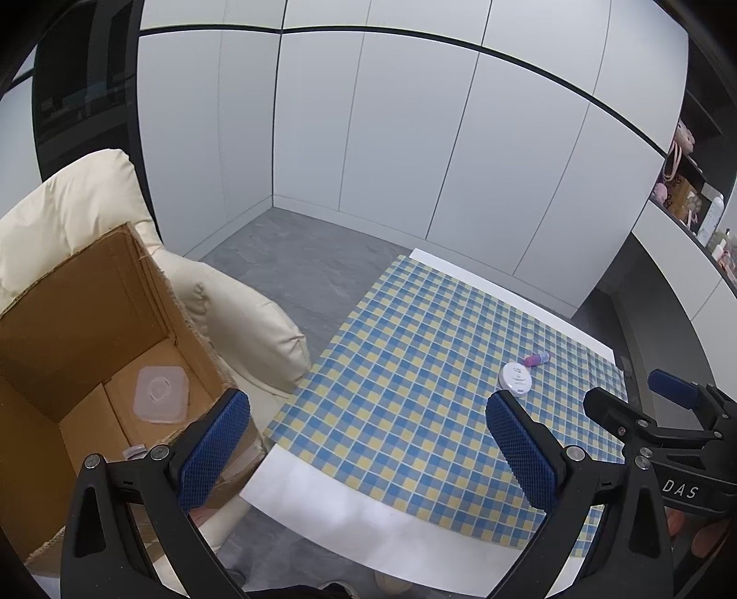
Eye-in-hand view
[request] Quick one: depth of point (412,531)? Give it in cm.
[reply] 23.7 cm.
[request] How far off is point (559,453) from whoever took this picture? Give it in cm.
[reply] 6.2 cm.
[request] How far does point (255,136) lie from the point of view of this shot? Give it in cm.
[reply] 111.0 cm.
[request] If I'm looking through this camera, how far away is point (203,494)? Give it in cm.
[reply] 6.4 cm.
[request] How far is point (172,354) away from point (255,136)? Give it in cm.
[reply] 120.5 cm.
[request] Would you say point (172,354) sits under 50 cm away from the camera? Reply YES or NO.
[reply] YES.
